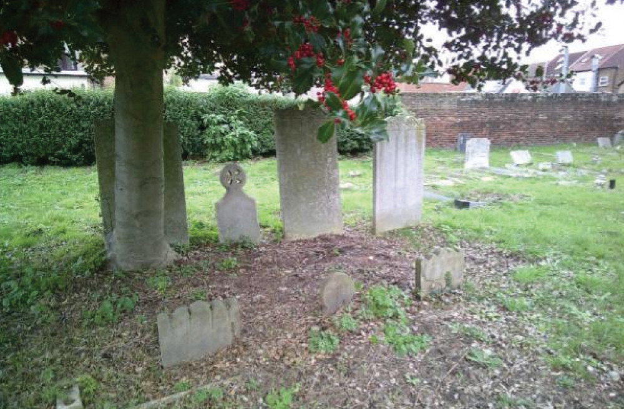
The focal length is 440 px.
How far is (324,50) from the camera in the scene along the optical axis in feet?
6.39

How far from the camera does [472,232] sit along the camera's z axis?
6094 millimetres

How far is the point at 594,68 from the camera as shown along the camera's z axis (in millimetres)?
31141

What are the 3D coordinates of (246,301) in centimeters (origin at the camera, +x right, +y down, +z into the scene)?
(-56, 82, 374)

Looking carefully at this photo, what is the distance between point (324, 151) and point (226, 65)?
1567 mm

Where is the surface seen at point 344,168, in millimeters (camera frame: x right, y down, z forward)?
(888, -1000, 12141)

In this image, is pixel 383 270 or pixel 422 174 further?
pixel 422 174

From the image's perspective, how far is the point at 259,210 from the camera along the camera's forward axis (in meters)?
7.46

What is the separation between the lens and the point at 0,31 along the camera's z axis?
174cm

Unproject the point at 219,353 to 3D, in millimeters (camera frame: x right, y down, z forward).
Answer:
(-657, 1053, 3115)

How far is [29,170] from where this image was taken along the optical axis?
1143 cm

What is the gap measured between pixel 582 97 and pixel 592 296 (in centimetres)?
1752

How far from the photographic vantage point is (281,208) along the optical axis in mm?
5625

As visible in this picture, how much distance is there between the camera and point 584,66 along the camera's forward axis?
38.2m

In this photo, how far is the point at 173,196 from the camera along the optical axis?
16.9 ft

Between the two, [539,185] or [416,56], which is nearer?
[416,56]

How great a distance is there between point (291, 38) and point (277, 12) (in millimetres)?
574

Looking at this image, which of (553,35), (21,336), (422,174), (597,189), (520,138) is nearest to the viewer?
(21,336)

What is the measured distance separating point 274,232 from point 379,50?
4251 mm

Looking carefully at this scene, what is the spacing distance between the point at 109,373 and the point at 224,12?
233 cm

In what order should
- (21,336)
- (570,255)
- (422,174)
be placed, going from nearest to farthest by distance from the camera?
(21,336)
(570,255)
(422,174)

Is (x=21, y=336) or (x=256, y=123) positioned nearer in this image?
(x=21, y=336)

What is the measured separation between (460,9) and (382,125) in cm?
297
